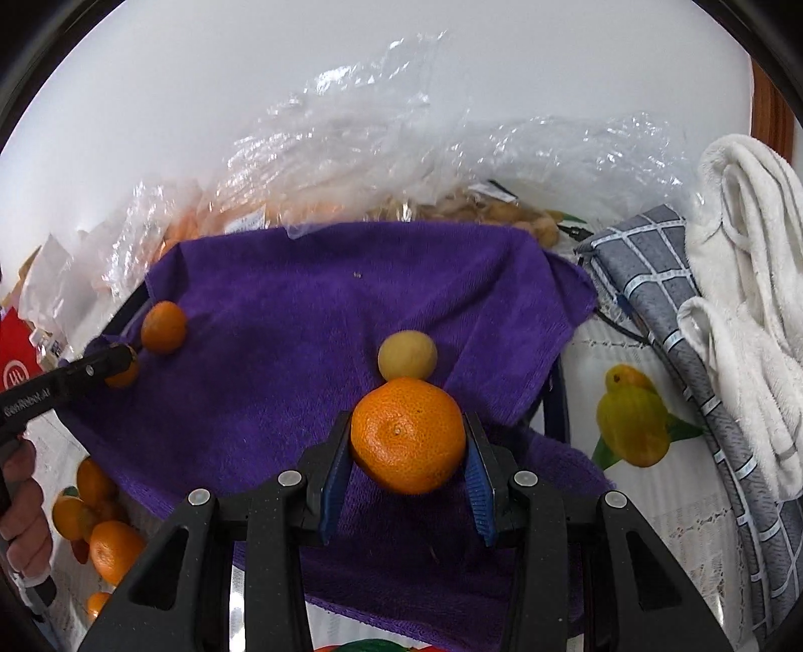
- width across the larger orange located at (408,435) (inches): 1.5
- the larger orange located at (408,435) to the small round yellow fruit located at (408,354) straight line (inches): 1.9
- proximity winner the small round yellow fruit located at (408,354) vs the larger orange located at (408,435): larger orange
